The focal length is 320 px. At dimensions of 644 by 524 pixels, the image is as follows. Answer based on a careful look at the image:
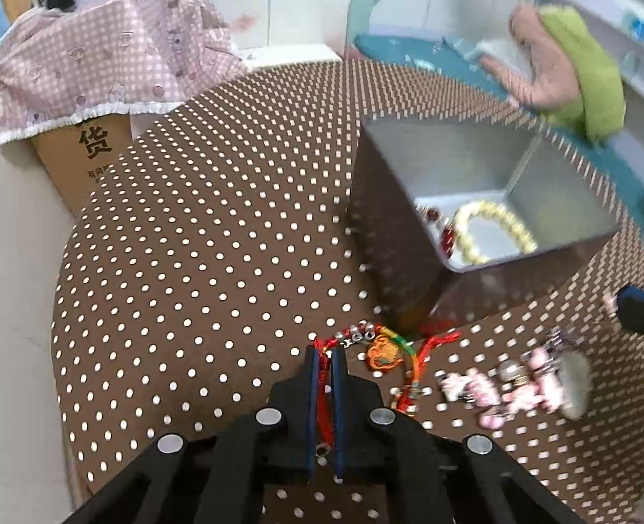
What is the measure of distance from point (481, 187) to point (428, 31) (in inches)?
64.47

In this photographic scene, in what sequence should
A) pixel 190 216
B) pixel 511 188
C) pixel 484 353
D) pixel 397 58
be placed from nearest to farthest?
pixel 484 353
pixel 190 216
pixel 511 188
pixel 397 58

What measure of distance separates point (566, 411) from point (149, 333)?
0.778 feet

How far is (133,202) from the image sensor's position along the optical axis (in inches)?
7.83

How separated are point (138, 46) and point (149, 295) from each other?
27.70 inches

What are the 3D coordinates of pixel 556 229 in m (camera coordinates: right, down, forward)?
(0.168, -0.026, 0.180)

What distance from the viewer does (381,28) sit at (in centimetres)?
123.3

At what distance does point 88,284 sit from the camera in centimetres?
16.0

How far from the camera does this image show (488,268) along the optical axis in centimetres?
10.1

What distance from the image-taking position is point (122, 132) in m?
0.699

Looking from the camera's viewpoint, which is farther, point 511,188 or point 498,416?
point 511,188

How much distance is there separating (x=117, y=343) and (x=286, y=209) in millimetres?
132

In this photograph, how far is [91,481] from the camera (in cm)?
9.6

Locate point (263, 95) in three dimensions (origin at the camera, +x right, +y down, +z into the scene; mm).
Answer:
(-60, -173, 291)

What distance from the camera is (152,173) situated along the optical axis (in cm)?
21.7

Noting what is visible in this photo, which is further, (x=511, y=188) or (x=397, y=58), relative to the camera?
(x=397, y=58)

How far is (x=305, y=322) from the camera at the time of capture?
0.516 ft
